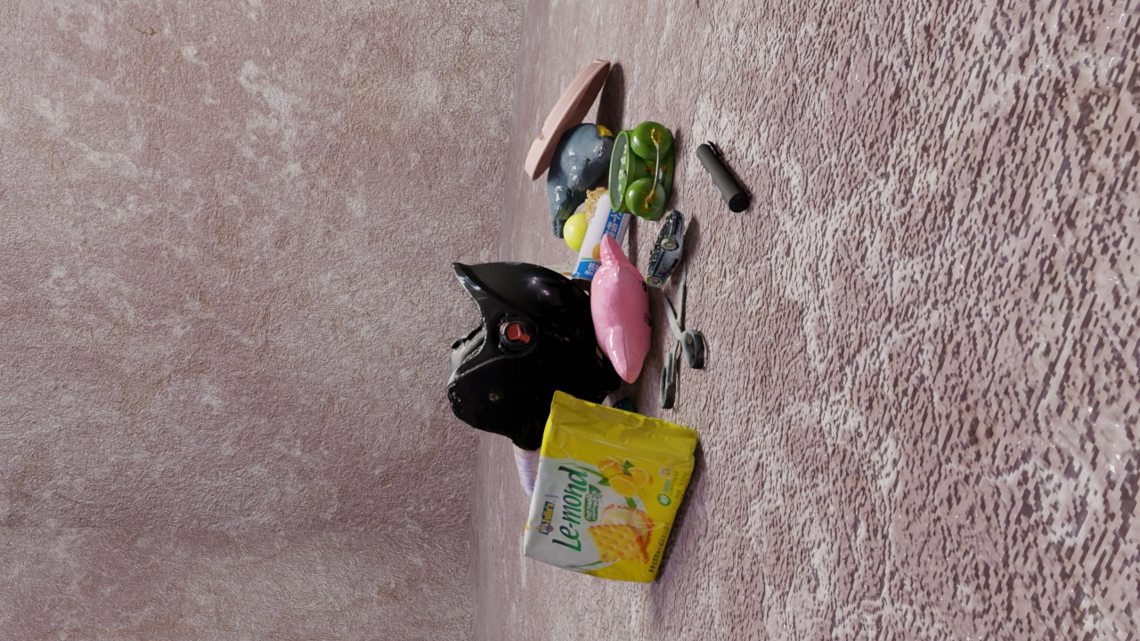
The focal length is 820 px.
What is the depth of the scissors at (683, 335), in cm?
90.9
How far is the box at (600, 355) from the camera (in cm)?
128.8
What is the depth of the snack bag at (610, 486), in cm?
90.0
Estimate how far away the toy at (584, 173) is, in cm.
132.4
